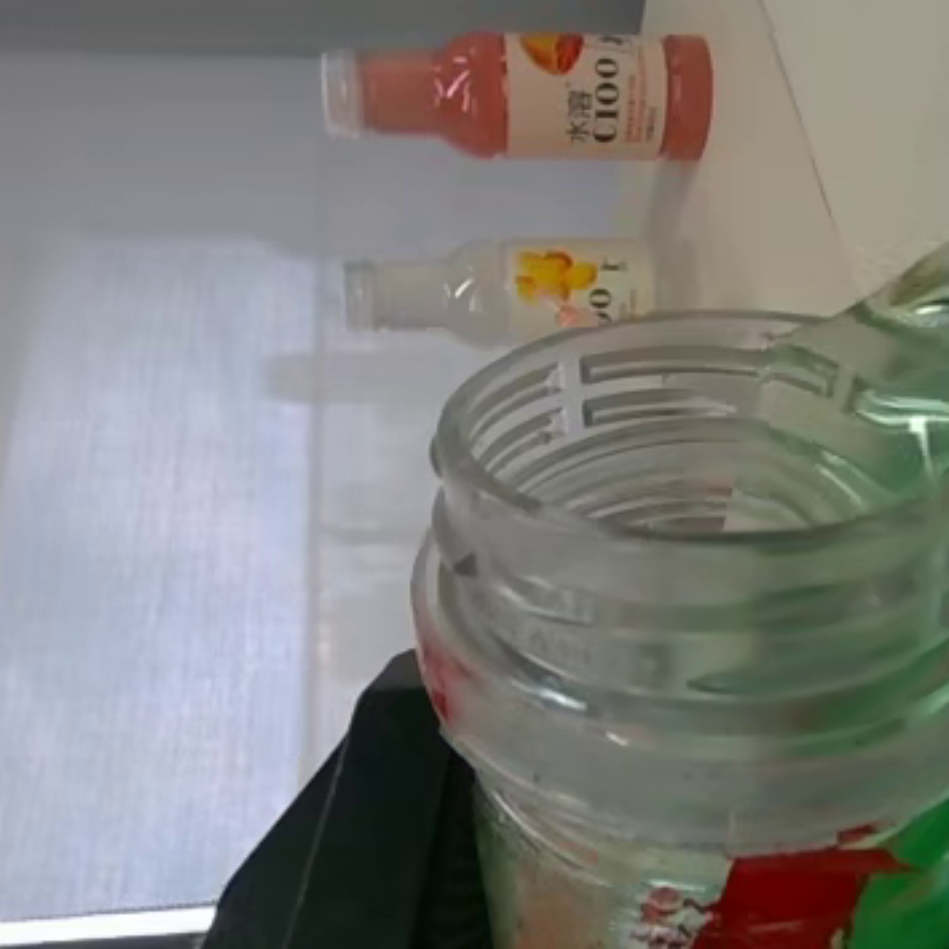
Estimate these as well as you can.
Suppose the juice bottle seen at (x=499, y=92) is pushed on its right side, camera view. Does it slide toward the white cap seen at (x=344, y=113)?
(A) yes (B) no
A
Starting at the white cap seen at (x=344, y=113) in the picture, which direction, left or right, leads horizontally to the juice bottle seen at (x=499, y=92)?
(A) left (B) right
B
